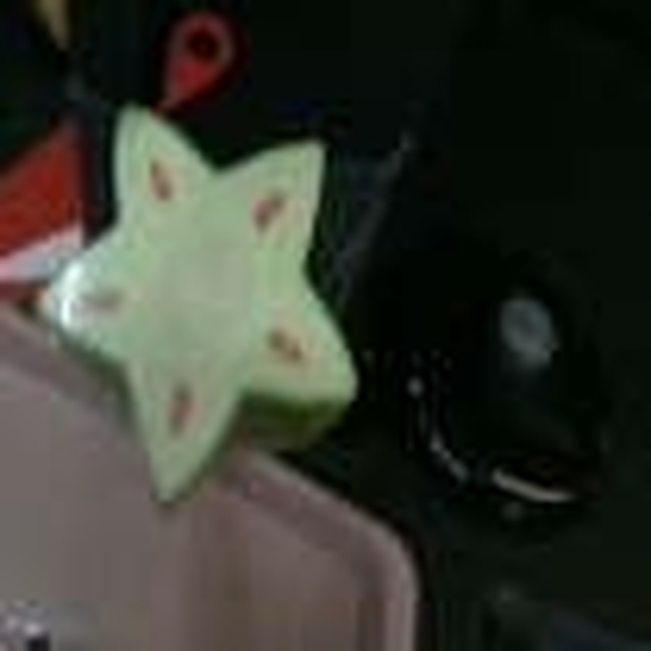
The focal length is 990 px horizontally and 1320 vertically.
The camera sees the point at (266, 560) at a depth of 33.1 cm.
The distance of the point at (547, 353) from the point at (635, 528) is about 6.5 cm.
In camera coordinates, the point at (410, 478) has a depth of 38.0 cm.
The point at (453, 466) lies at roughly 37.7 cm from the camera.
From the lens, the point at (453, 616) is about 35.6 cm away.
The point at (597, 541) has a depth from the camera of 39.8 cm.
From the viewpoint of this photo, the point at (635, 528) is 40.6 cm away.
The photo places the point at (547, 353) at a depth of 40.8 cm.
